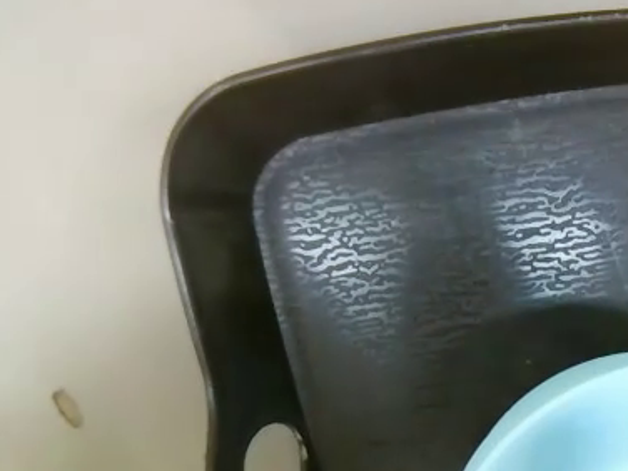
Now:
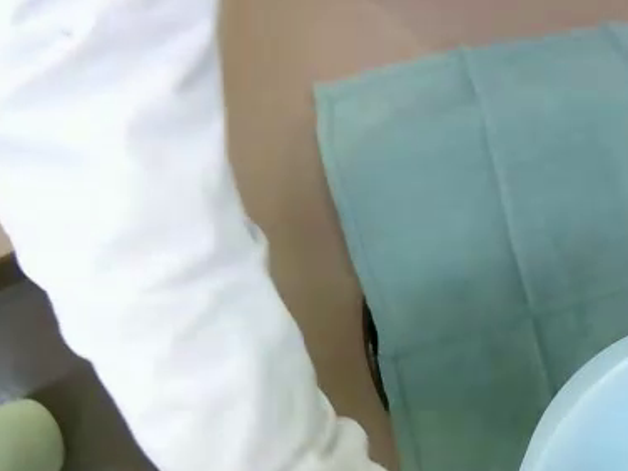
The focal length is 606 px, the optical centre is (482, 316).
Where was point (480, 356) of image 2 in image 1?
out of view
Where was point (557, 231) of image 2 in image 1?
out of view
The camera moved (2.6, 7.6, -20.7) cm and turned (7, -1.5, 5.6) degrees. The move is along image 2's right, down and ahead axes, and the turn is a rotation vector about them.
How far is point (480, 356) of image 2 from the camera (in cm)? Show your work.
Match in image 1: out of view, so can't triangulate
Depth ≈ 39.8 cm
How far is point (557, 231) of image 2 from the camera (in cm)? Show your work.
Match in image 1: out of view, so can't triangulate
Depth ≈ 40.4 cm
